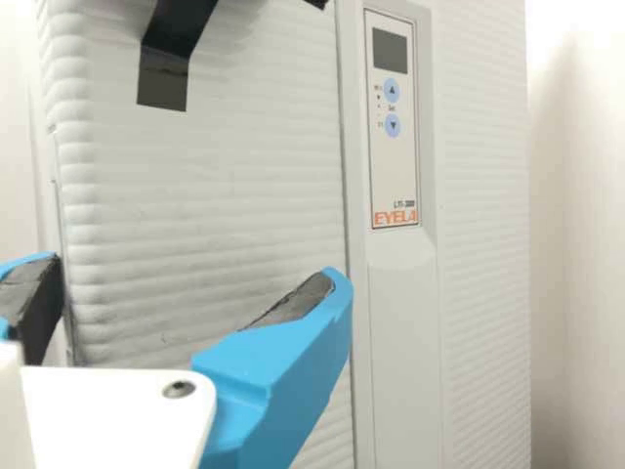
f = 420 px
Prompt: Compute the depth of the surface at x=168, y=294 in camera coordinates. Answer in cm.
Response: 12.1 centimetres

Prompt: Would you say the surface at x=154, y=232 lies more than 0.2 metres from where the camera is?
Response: no

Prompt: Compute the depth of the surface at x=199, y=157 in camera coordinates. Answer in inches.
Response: 5.0 inches

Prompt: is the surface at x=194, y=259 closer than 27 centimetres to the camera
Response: yes

